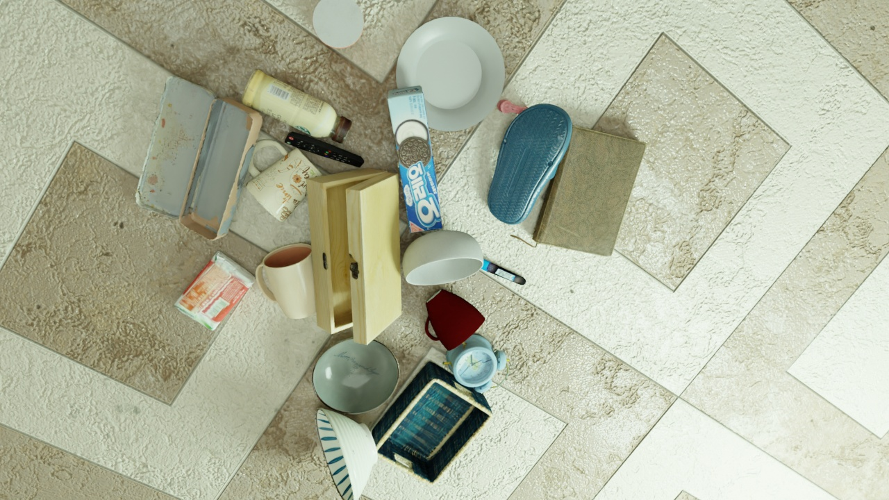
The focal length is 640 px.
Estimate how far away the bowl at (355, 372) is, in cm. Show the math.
Endpoints: (312, 376), (398, 376)
Real span ≈ 15.2 cm
Span in pixels = 398 - 312 = 86 px
Depth = focal length · real span / span in pixels = 640 · 15.2 / 86 = 113.1 cm
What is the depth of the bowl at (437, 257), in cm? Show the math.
Endpoints: (402, 266), (481, 250)
Real span ≈ 13.4 cm
Span in pixels = √((481 - 402)² + (266 - 250)²) = 81 px
Depth = focal length · real span / span in pixels = 640 · 13.4 / 81 = 105.9 cm
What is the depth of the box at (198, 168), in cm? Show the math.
Endpoints: (230, 100), (190, 229)
Real span ≈ 20.5 cm
Span in pixels = √((230 - 190)² + (229 - 100)²) = 135 px
Depth = focal length · real span / span in pixels = 640 · 20.5 / 135 = 97.2 cm
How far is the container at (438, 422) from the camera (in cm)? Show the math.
Endpoints: (453, 375), (386, 458)
Real span ≈ 19.7 cm
Span in pixels = √((453 - 386)² + (458 - 375)²) = 107 px
Depth = focal length · real span / span in pixels = 640 · 19.7 / 107 = 117.8 cm
